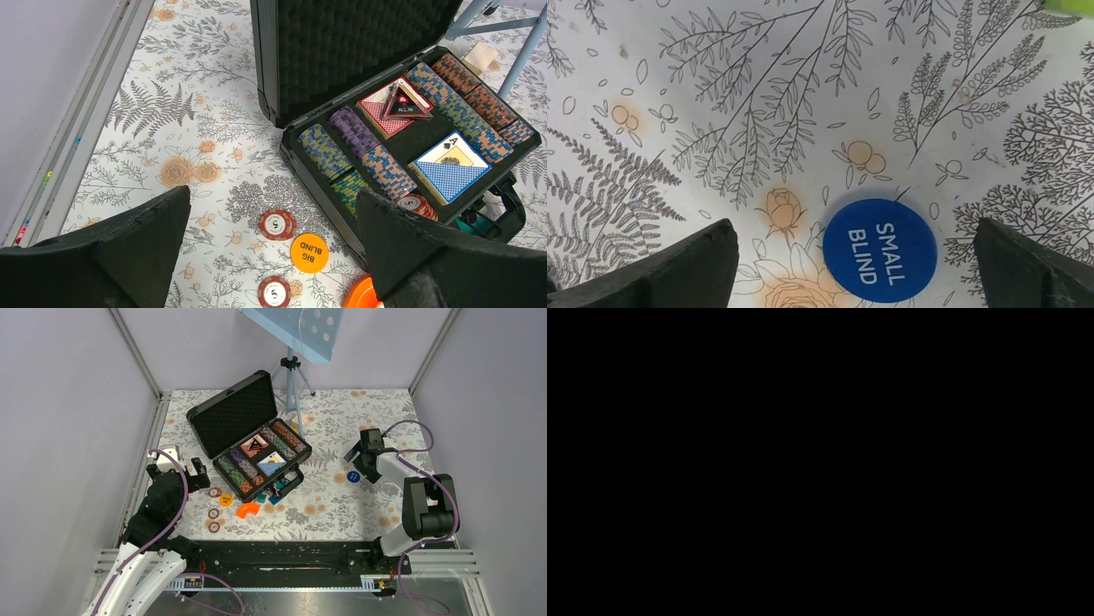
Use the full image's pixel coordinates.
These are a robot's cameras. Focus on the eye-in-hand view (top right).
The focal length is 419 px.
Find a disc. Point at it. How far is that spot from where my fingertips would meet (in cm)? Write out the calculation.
Where the fingertips would meet: at (856, 229), depth ≈ 14.9 cm
Disc: at (879, 248), depth ≈ 17.4 cm
Forward = object depth - fingertip depth = 17.4 - 14.9 = 2.5 cm
Right of the fingertips ≈ 0.9 cm
Down from the fingertips ≈ 1.1 cm
Total distance = sqrt(forward^2 + right^2 + down^2) = sqrt(2.5^2 + 0.9^2 + 1.1^2) = 2.9 cm
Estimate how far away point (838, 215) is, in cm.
17.5
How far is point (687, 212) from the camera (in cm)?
19.5
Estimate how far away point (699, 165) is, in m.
0.184
